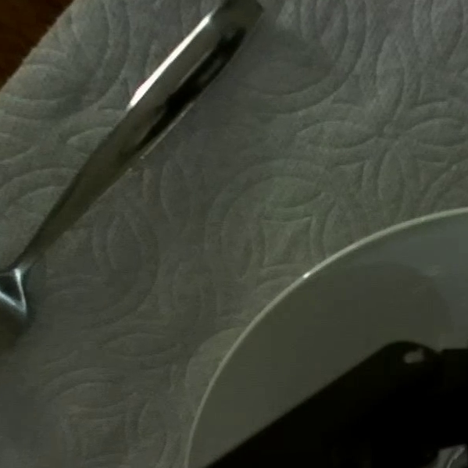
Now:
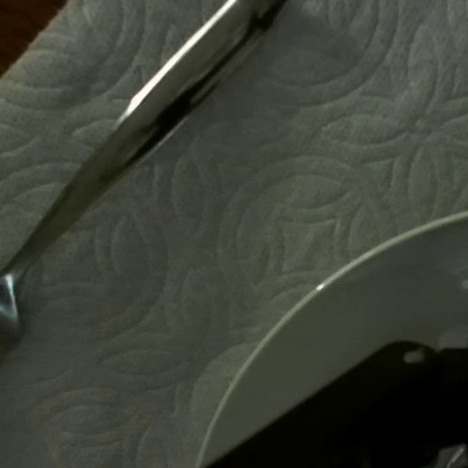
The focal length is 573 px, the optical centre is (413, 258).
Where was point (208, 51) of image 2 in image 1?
[189, 64]
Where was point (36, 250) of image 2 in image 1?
[39, 247]
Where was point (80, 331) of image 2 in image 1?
[83, 318]
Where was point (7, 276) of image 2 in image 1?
[15, 270]
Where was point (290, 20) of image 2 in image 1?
[264, 34]
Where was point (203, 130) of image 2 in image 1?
[187, 137]
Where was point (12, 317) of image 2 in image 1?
[20, 306]
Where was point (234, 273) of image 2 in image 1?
[220, 265]
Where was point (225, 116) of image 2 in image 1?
[207, 124]
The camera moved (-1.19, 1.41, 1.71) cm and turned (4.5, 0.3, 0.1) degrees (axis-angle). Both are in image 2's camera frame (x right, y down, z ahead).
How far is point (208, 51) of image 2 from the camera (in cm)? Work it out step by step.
Same point in image 1: (189, 64)
Lens distortion: small
Without the rotation = (189, 64) rotated by (-4.5, -0.3, -0.1) degrees = (190, 113)
Parallax in y = 113 - 51 = 62 px
Pixels from centre = 113 - 258 = -145 px
Depth = (focal length * move down - pixels from centre * move ahead) / parallax = (573 * 1.41 - (-145) * 1.71) / 62 = (807.93 - (-247.95)) / 62 = 1055.88 / 62 = 17.0 cm
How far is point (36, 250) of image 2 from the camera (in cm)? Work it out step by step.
Same point in image 1: (39, 247)
Lens distortion: small
Without the rotation = (39, 247) rotated by (-4.5, -0.3, -0.1) degrees = (34, 293)
Parallax in y = 293 - 250 = 43 px
Pixels from centre = 293 - 258 = 35 px
Depth = (focal length * move down - pixels from centre * move ahead) / parallax = (573 * 1.41 - 35 * 1.71) / 43 = (807.93 - 59.85) / 43 = 748.08 / 43 = 17.4 cm
